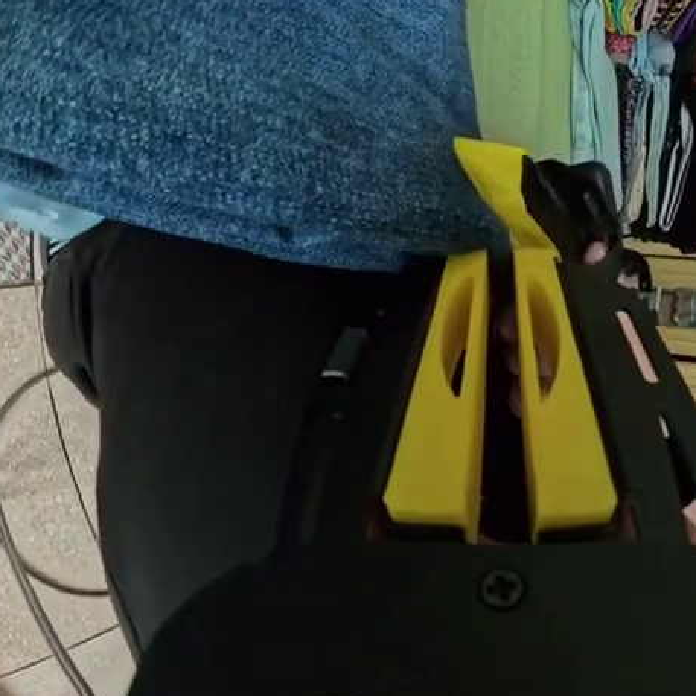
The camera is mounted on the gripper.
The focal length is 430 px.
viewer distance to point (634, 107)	1.40 m
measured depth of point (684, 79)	1.26 m
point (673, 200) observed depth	1.42 m
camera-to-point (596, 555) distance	0.05 m
